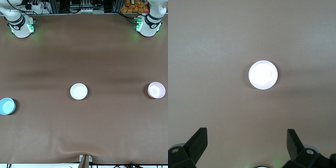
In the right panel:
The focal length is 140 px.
Confirm or deny: the white bowl seen at x=263, y=75 is wider than 2.6 inches. Yes or no?
Yes.

From the camera, how far is the white bowl seen at x=263, y=75?
~23.4 inches.

